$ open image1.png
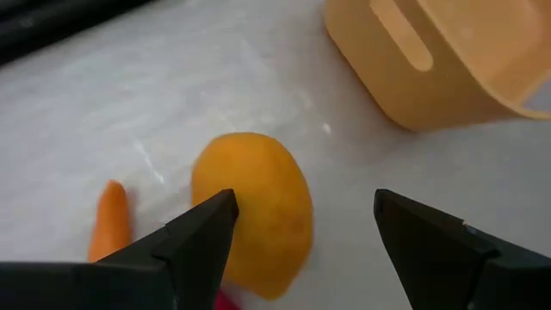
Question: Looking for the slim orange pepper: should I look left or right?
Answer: left

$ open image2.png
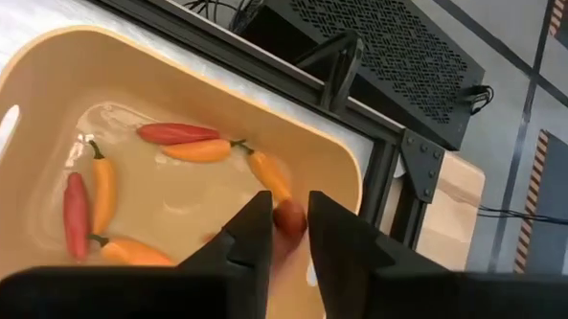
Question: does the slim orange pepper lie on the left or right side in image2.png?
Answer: left

